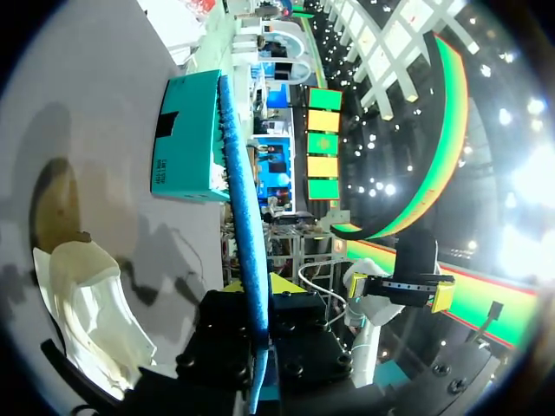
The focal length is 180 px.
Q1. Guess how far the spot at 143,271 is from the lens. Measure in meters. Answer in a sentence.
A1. It's 0.28 m away.

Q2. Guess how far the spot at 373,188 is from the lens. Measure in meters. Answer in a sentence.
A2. It's 5.99 m away.

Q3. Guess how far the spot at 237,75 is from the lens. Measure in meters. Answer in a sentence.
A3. It's 4.58 m away.

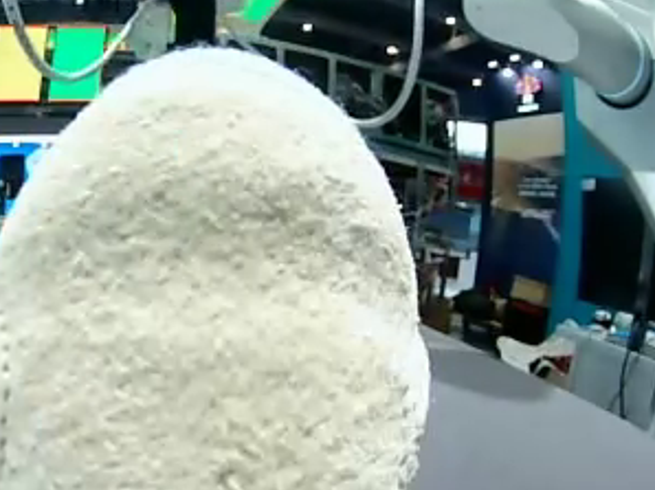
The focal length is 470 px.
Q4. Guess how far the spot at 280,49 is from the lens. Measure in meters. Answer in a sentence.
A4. It's 2.41 m away.

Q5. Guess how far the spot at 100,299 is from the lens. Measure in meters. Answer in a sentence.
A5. It's 0.06 m away.

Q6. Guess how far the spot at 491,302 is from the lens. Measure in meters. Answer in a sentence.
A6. It's 4.15 m away.

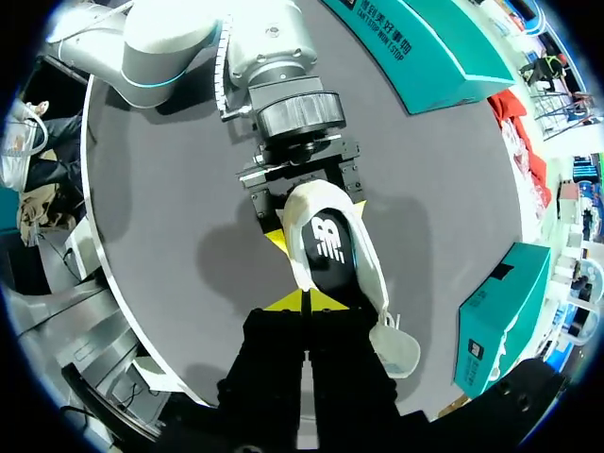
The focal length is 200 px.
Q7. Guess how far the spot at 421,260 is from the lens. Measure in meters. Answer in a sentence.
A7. It's 0.29 m away.

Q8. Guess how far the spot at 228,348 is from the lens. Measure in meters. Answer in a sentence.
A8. It's 0.26 m away.

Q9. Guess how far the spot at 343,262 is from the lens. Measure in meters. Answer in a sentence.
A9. It's 0.23 m away.

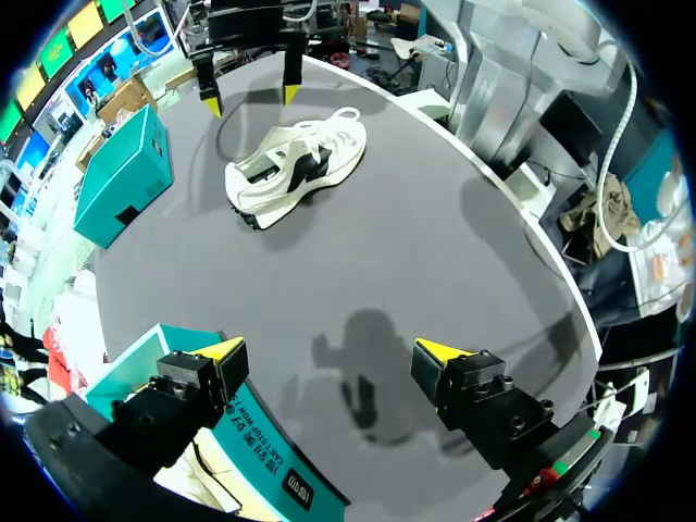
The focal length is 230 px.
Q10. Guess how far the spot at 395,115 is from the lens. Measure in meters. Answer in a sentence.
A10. It's 0.49 m away.

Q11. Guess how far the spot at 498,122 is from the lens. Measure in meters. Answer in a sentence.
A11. It's 0.52 m away.

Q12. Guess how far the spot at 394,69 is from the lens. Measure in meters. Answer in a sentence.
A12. It's 1.94 m away.

